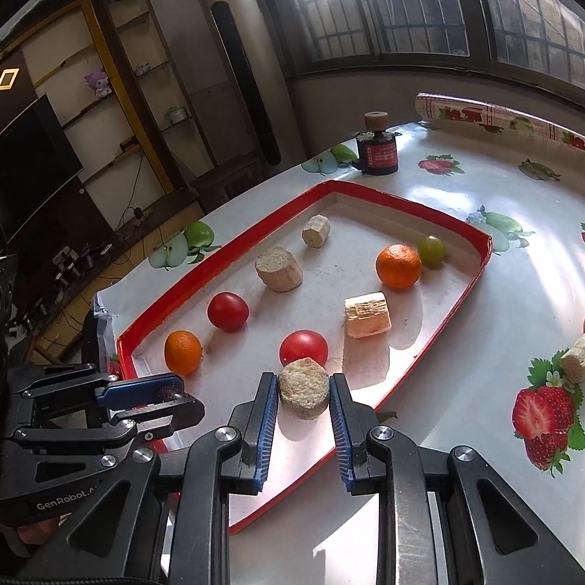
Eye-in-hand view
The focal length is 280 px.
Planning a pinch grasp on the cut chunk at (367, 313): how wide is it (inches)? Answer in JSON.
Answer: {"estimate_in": 1.2}
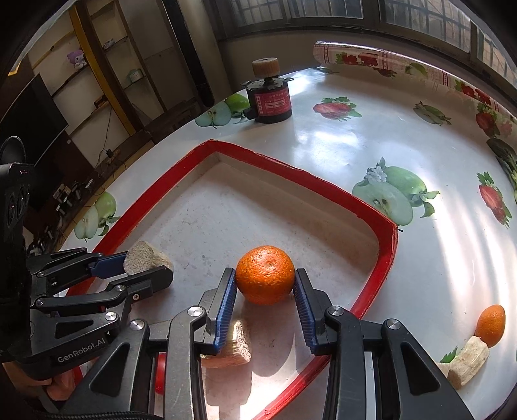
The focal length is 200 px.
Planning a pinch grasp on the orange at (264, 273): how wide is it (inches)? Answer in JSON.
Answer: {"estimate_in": 1.3}
